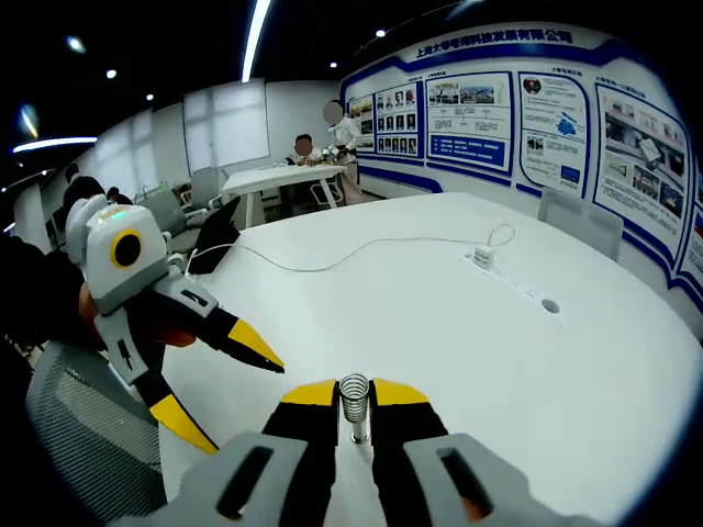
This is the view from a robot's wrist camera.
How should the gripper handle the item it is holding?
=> Grip it gently but firmly so that it isn't squashed and doesn't slip out.
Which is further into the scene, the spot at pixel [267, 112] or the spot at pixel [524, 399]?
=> spot at pixel [267, 112]
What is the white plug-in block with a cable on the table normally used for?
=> Charging or powering a device
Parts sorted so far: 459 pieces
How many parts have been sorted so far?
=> 459 pieces
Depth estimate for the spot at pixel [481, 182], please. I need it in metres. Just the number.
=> 2.01
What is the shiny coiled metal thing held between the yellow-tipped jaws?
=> It is a small metal spring.
